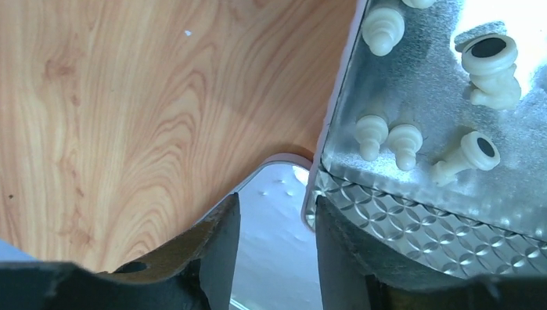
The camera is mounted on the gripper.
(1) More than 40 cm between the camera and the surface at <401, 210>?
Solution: No.
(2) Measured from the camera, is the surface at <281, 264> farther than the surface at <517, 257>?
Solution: Yes.
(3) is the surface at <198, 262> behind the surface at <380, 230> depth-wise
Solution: No.
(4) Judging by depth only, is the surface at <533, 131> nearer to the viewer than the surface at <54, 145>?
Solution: Yes.
